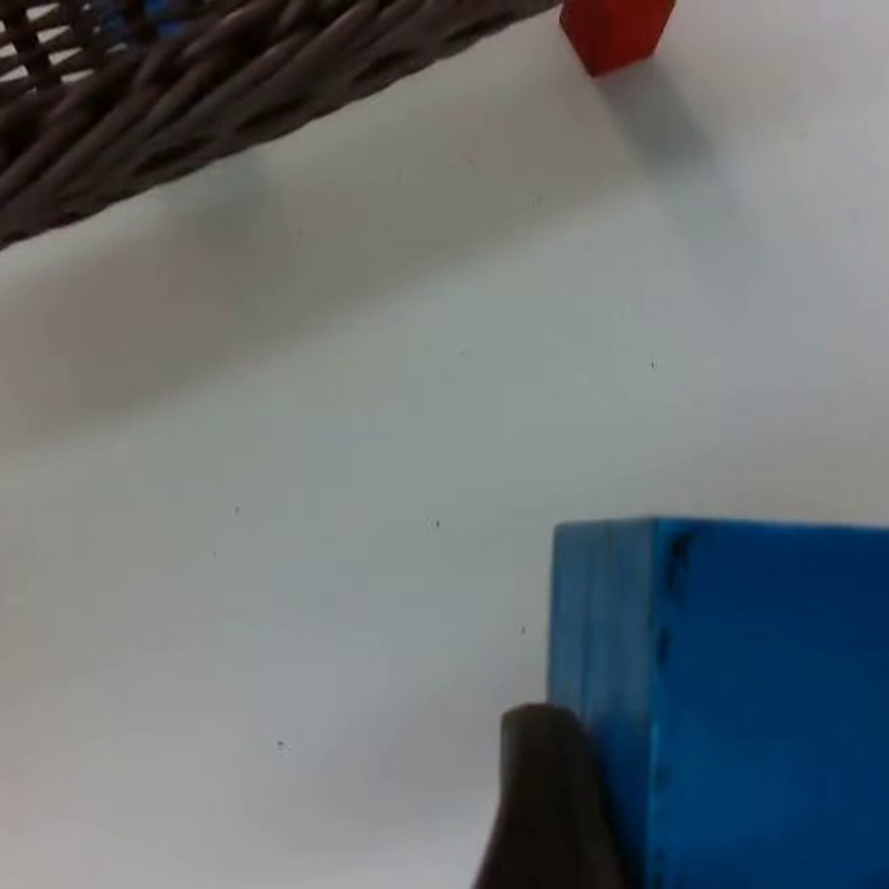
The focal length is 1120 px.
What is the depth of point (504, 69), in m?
0.419
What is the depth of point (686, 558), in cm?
9.3
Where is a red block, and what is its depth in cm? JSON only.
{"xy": [612, 30], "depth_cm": 40.3}
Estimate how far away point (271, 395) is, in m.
0.368
